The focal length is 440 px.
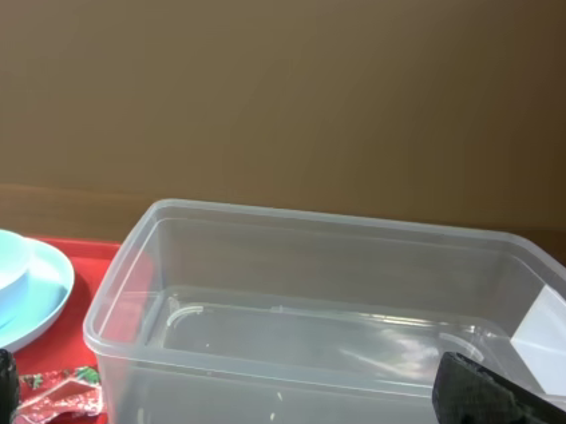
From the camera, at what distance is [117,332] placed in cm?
24.8

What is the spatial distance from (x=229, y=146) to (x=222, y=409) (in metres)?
0.414

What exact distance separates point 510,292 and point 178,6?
46.1 centimetres

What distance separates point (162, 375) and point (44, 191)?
18.79 inches

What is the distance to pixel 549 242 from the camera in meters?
0.642

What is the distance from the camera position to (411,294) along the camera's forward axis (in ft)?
1.302

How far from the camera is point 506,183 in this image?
2.098ft

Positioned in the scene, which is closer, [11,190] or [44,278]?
[44,278]

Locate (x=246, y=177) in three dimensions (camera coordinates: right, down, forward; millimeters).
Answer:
(-53, -49, 613)

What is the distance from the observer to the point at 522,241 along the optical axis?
0.379m

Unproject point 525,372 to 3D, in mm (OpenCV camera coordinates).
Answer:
(181, 121, 352)

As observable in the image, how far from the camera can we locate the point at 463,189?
0.640 metres

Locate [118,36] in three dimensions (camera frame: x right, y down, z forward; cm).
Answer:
(-20.6, -22.0, 52.1)

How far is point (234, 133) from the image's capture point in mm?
585

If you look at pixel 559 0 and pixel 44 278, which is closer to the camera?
pixel 44 278

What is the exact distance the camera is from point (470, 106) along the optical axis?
589 mm

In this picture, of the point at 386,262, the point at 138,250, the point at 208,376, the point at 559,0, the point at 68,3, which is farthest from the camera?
the point at 559,0

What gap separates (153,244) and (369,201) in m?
0.385

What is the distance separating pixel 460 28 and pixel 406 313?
13.97 inches

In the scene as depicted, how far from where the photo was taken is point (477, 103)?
0.588 meters

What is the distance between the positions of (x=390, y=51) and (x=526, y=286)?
1.061ft

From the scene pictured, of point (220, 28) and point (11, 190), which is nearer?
point (220, 28)

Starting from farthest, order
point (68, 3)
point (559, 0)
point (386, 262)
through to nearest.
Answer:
1. point (559, 0)
2. point (68, 3)
3. point (386, 262)
